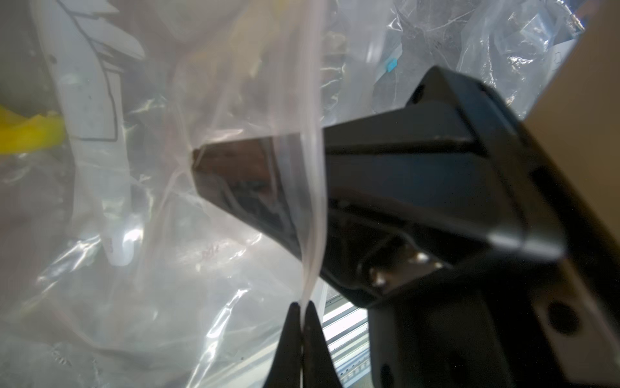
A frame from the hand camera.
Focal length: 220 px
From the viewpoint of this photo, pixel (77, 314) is 18.5cm away.
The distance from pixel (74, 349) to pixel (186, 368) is 9.9cm.
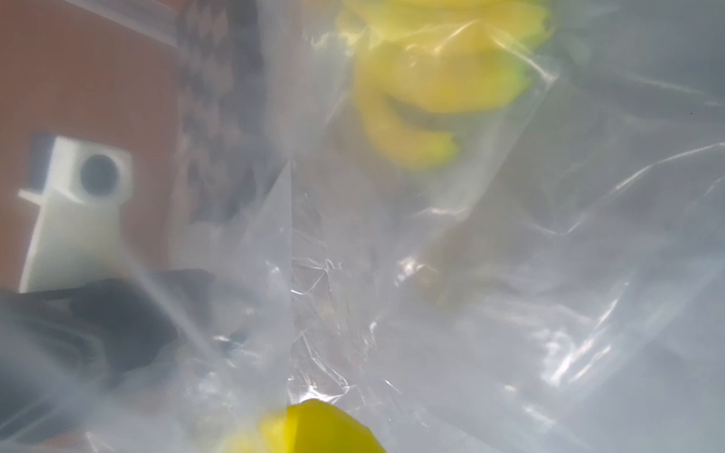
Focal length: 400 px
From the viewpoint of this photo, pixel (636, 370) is 23.1cm away.
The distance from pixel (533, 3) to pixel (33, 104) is 70.4cm.
